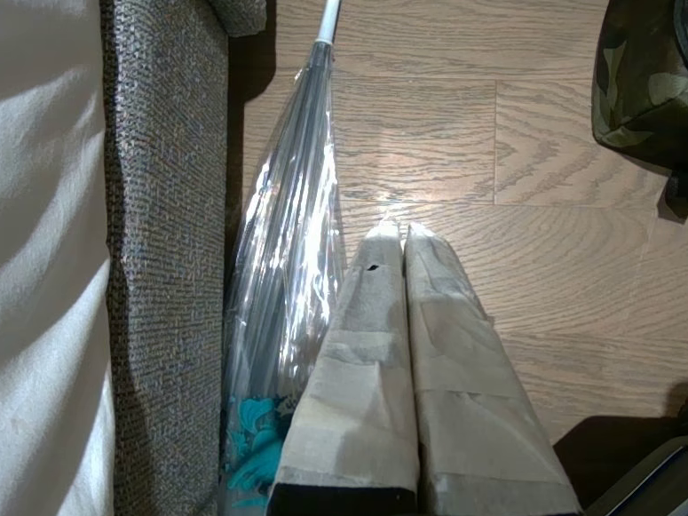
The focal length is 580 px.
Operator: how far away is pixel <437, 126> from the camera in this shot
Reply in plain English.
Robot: It's 602 mm away.
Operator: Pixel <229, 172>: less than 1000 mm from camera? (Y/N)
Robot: Y
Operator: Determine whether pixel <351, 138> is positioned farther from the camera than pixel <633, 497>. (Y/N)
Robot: Y
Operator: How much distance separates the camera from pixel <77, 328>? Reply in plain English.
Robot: Depth: 244 mm.
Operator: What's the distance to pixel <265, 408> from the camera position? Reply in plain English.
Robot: The depth is 503 mm.
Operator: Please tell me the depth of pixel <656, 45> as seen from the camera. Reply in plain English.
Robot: Its depth is about 475 mm.
